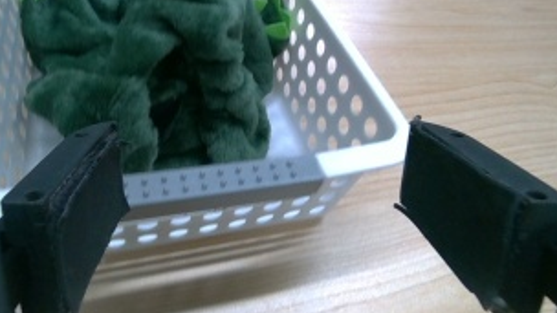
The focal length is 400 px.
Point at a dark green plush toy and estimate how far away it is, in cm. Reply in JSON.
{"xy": [152, 50], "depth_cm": 16.6}
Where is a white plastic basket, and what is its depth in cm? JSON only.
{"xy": [339, 123], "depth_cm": 20.2}
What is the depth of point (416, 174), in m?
0.092
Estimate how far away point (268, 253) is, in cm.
19.9
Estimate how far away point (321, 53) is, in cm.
21.4
